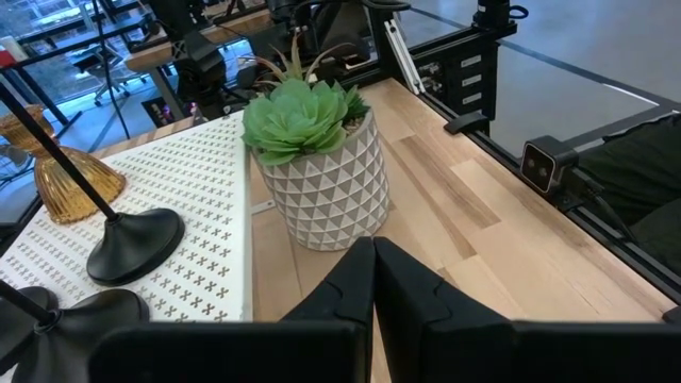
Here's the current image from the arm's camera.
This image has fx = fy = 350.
The distance between the lens and the green leafy plant at (294, 117) is 0.322m.
The true width of the green leafy plant at (294, 117) is 0.100m.
